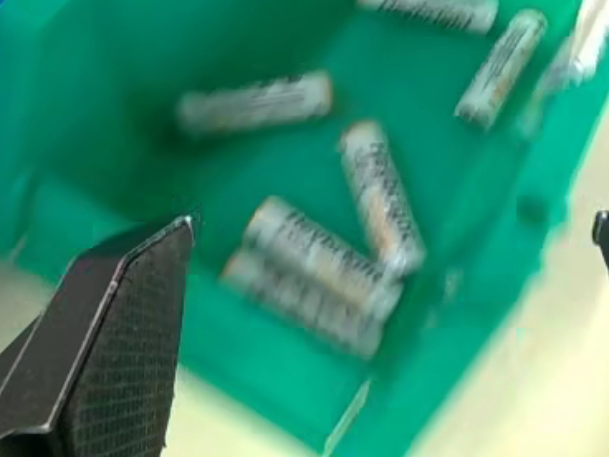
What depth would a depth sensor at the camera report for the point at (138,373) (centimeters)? I'd say 7.6 cm.
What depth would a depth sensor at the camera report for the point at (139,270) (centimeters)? I'd say 7.8 cm.
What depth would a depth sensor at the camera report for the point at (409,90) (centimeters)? I'd say 23.4 cm.
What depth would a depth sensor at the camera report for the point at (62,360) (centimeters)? I'd say 6.2 cm.
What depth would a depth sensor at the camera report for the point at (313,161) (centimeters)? I'd say 21.9 cm.
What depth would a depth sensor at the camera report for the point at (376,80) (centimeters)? I'd say 23.5 cm.
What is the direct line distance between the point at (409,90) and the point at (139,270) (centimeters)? roughly 17.5 cm
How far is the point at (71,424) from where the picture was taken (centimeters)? The camera is 5.9 cm from the point at (71,424).
